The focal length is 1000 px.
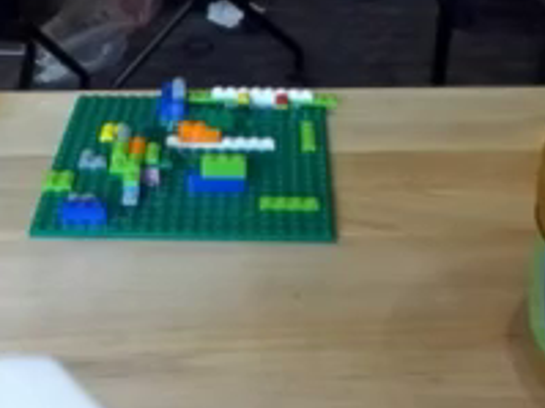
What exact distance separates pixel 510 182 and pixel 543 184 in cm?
19.5

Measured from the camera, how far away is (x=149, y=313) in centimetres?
47.6

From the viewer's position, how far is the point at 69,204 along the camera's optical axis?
1.778 feet

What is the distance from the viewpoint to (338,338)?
1.518 ft

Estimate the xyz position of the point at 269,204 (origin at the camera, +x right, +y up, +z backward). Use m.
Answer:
(-0.002, 0.000, -0.551)

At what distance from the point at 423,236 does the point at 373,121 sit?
5.25 inches

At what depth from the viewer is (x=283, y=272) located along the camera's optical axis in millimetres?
506

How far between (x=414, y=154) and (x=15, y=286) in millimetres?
256

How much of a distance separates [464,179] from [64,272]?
238mm

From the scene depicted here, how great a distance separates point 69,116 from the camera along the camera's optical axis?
0.642 meters

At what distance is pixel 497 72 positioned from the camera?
274.4cm

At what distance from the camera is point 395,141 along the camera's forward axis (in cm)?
62.5

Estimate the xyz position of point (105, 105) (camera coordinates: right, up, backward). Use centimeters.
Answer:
(-11.0, 6.4, -65.1)

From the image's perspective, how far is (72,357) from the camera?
1.472 ft

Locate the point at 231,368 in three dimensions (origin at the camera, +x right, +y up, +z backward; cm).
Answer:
(-1.9, -7.4, -44.5)

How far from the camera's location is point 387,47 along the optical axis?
295.8 cm
